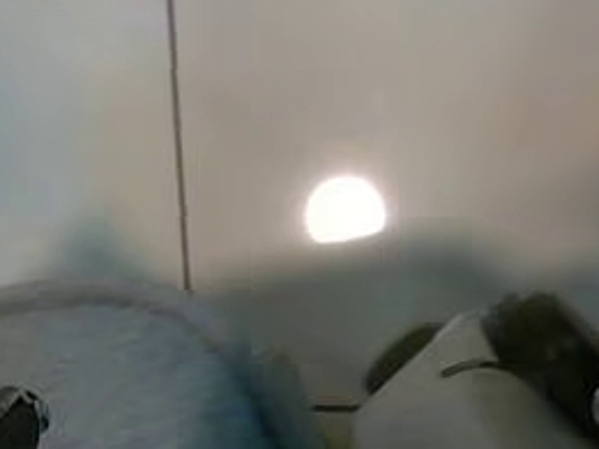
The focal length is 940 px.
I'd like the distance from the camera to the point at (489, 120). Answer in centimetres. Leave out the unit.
53.6
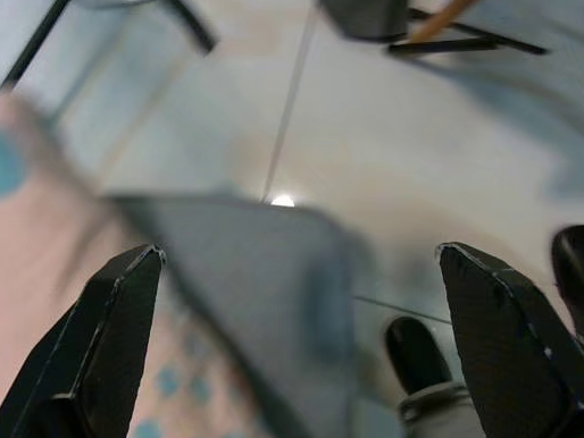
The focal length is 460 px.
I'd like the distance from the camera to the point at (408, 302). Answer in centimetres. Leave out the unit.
68.8
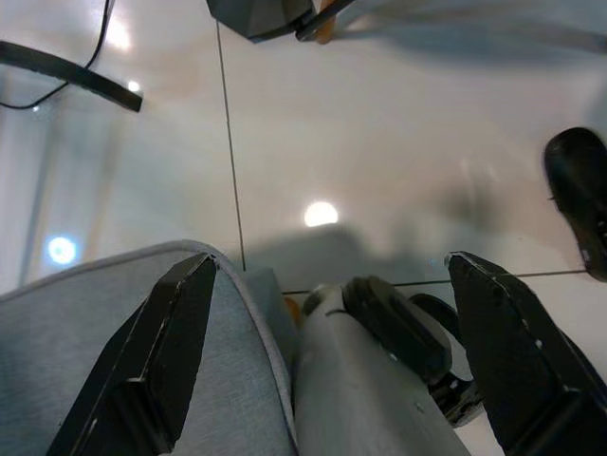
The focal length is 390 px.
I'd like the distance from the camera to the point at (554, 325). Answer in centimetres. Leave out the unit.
7.6
